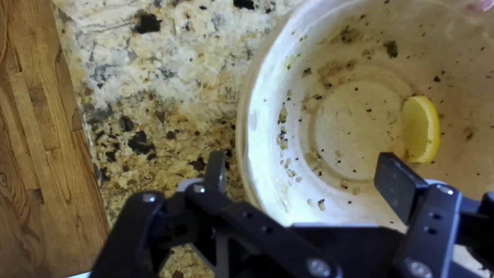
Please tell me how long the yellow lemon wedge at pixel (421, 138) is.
52 millimeters
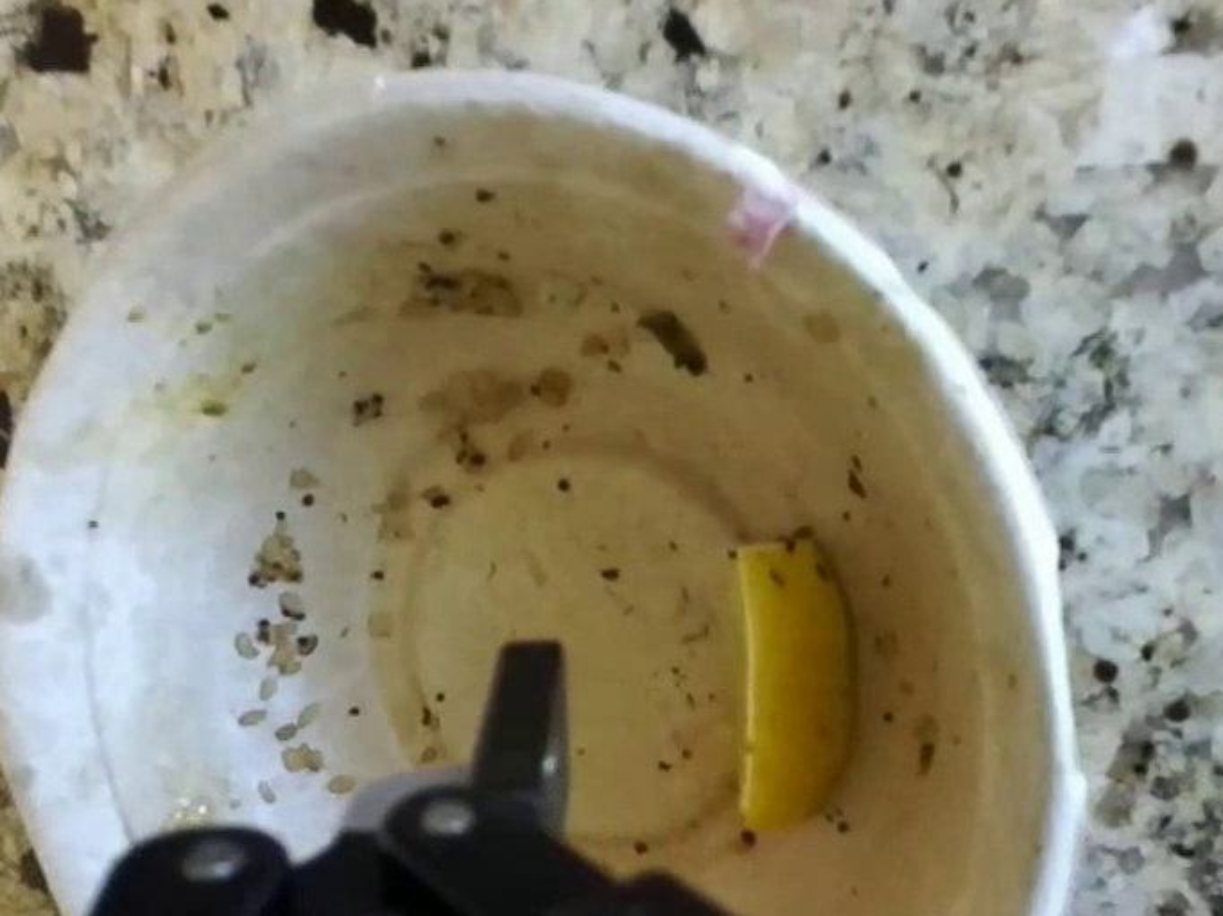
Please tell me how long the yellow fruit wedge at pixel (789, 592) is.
55 millimeters
